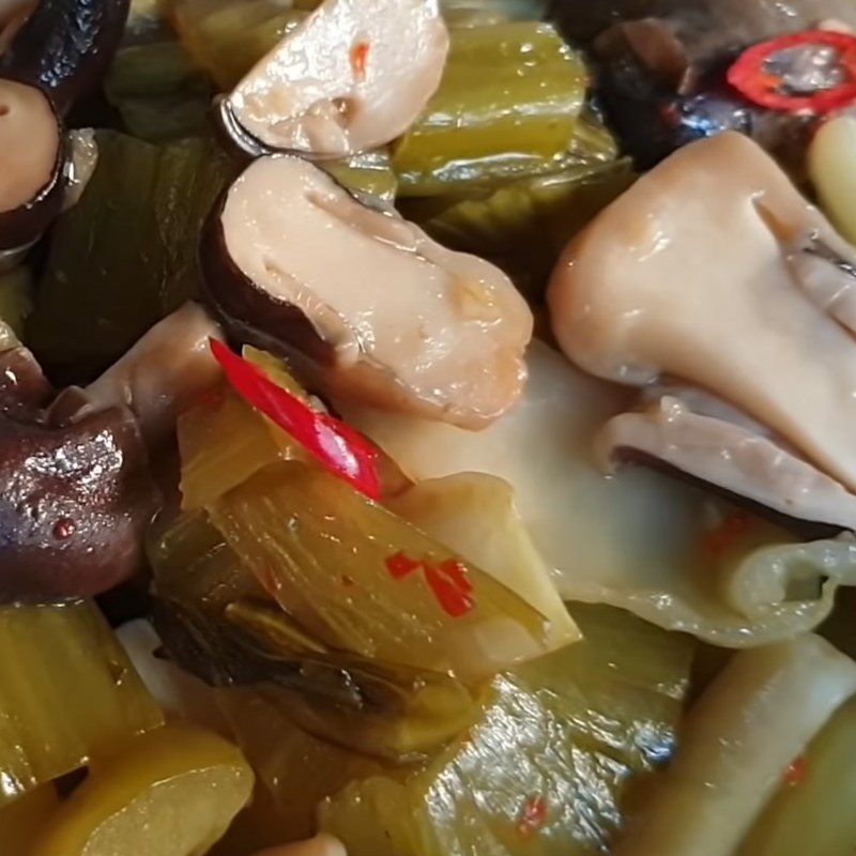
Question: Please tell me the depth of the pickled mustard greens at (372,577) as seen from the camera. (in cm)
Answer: 17.4cm

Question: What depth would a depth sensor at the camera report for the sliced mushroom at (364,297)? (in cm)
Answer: 18.8cm

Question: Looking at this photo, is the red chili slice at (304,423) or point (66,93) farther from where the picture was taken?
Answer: Point (66,93)

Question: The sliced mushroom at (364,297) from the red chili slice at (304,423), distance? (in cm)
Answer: 1.6cm

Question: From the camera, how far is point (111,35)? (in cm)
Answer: 20.7cm

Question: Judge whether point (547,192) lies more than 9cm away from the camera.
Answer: Yes

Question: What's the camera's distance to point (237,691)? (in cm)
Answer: 18.4cm

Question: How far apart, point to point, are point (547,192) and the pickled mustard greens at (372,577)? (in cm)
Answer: 5.5cm

